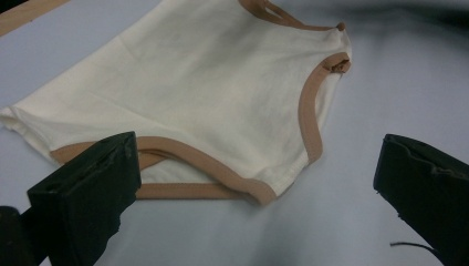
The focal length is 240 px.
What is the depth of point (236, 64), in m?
0.23
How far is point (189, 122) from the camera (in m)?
0.19
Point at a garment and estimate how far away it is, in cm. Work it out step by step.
Location: (194, 93)
Edge pixels: (35, 91), (327, 106)
Span in the image = √((327 - 35)² + (106 - 91)²) = 292 px
Physical span ≈ 25.2 cm
Depth = focal length × physical span / span in the image = 240 × 25.2 / 292 = 20.7 cm
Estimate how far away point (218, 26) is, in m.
0.27
